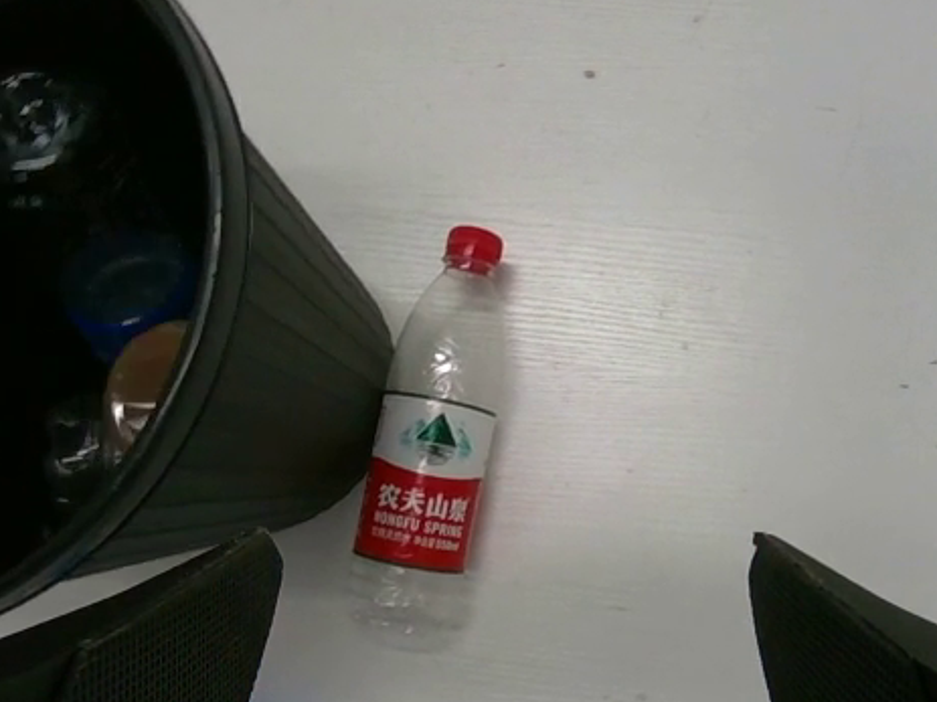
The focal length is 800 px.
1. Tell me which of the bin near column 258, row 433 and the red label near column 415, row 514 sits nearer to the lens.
the bin
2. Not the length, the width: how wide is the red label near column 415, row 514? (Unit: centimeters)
approximately 6.0 cm
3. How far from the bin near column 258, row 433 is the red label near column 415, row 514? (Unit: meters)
approximately 0.133 m
